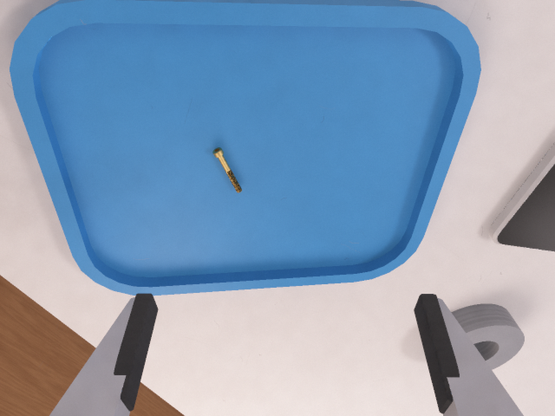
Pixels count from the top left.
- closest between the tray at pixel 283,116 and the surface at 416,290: the tray at pixel 283,116
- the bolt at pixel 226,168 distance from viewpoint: 8 inches
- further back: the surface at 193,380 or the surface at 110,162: the surface at 193,380
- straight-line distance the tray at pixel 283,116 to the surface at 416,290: 7 inches
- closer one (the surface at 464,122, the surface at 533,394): the surface at 464,122
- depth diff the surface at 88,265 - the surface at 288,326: -3 inches
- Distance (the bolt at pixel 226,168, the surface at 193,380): 8 inches
